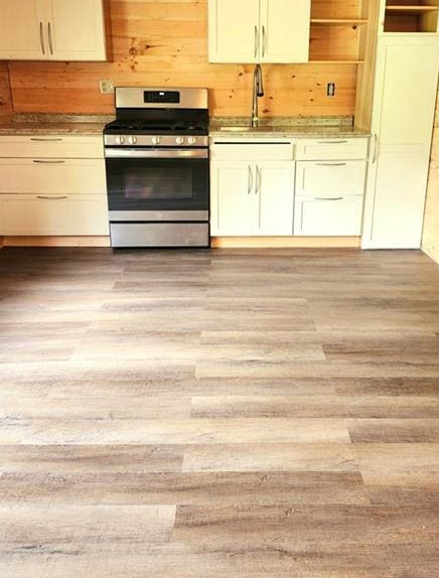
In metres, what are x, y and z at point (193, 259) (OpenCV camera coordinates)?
(-0.20, -0.23, 4.00)

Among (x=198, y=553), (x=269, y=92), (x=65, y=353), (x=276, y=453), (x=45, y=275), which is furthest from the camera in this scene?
(x=269, y=92)

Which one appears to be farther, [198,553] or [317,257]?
[317,257]

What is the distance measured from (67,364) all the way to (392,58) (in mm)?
3088

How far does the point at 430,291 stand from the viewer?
3362mm

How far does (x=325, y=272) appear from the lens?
3.72 m

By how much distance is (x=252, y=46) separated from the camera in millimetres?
3902

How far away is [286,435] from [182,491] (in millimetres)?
475

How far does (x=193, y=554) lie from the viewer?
1566mm

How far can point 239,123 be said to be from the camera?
14.5 ft

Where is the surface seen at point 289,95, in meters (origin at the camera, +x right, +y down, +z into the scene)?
(0.60, -1.67, 4.37)

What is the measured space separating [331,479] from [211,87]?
3495 millimetres

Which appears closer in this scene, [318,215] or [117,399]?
[117,399]

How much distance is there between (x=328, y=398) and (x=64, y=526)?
116 cm

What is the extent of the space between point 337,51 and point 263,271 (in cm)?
206

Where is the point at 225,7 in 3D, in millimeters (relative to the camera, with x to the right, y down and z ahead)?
(42, -2134, 3799)

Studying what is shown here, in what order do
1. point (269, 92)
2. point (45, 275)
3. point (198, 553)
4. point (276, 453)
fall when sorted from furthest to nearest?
1. point (269, 92)
2. point (45, 275)
3. point (276, 453)
4. point (198, 553)

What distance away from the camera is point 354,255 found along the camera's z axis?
407cm

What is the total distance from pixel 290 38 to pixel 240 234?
1.56 metres

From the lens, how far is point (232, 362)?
2562 millimetres

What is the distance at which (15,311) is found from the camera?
10.2 ft

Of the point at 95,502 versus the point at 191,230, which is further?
the point at 191,230

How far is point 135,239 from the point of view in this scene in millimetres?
4151
